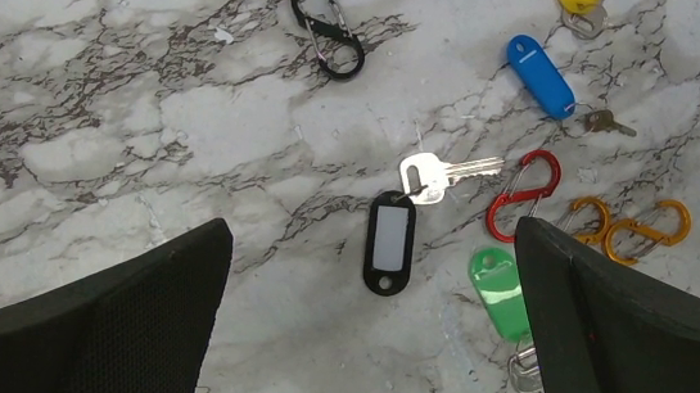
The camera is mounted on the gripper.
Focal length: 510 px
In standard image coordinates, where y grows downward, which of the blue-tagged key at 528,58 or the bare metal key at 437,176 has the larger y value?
the bare metal key
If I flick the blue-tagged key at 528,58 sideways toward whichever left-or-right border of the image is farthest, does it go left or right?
left
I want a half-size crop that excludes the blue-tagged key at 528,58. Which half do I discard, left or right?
right
